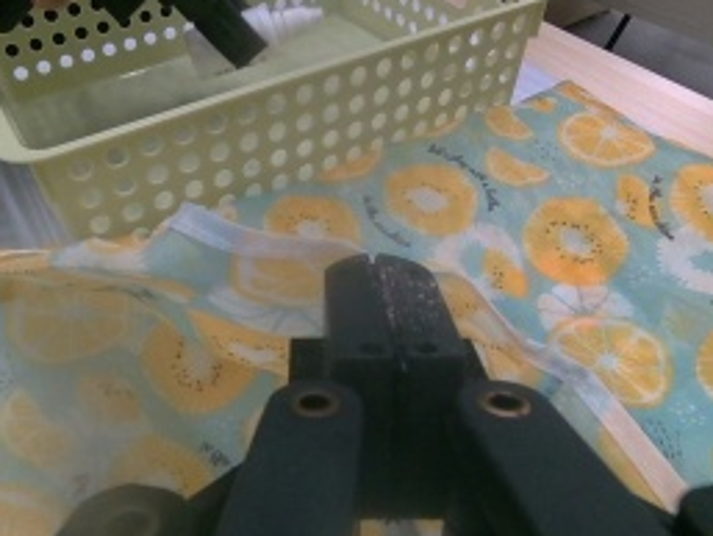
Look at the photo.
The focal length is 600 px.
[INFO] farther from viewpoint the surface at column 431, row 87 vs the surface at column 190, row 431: the surface at column 431, row 87
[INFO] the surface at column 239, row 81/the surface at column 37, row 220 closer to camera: the surface at column 37, row 220
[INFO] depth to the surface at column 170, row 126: 244 millimetres
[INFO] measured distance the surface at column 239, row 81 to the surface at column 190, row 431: 273 millimetres
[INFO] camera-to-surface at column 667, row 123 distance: 413 millimetres
